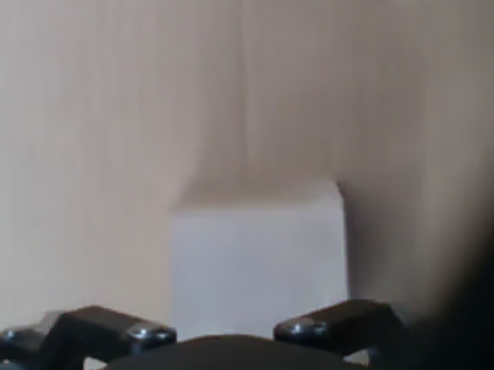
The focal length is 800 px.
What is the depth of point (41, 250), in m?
0.323
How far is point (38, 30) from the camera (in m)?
0.319
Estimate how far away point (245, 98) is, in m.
0.316
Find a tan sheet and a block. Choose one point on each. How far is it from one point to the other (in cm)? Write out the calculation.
Tan sheet: at (22, 94), depth ≈ 32.1 cm
Block: at (257, 252), depth ≈ 25.4 cm
Difference in the image plane ≈ 10.5 cm
Depth difference = 32.1 - 25.4 = 6.7 cm
Distance = √(difference in the image plane² + depth difference²) = √(10.5² + 6.7²) = 12.5 cm
